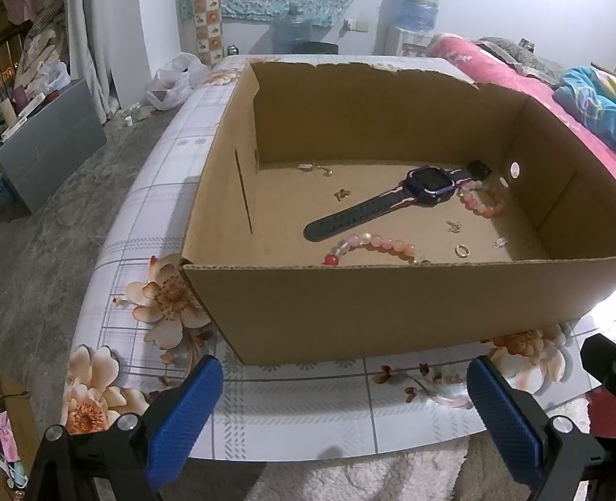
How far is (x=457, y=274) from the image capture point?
0.333 feet

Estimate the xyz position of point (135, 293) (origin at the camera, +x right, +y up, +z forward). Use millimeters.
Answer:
(-139, -31, 212)

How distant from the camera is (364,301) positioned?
116 mm

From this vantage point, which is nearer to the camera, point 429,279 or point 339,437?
point 429,279

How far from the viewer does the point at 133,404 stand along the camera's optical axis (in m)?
0.160

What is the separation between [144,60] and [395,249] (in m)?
1.814

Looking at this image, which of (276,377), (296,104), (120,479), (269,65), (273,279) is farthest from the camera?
(296,104)

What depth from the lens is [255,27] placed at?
161.2 cm

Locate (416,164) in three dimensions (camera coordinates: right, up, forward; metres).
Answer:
(0.117, 0.097, 0.311)

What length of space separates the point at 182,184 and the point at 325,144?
0.152 m

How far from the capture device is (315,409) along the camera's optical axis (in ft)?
0.545

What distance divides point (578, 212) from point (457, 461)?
0.245 meters

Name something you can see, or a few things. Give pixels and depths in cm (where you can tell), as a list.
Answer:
- dark purple smartwatch [428,182]: 27.1 cm
- open cardboard box [391,305]: 12.0 cm
- pink bead bracelet [381,244]
- paper bag [2,443]
- gold ring [461,250]
- small floral-print table [292,414]: 16.4 cm

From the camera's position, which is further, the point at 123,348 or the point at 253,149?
the point at 253,149

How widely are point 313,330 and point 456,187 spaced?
23.4 centimetres

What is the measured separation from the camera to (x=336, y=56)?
61.6 centimetres

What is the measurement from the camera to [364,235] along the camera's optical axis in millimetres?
237

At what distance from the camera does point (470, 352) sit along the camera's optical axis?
0.603 ft
